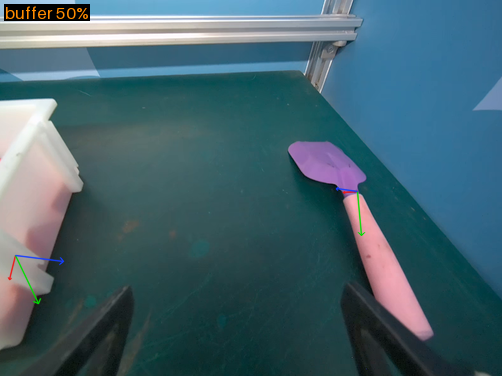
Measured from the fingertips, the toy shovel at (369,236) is 5 inches away.
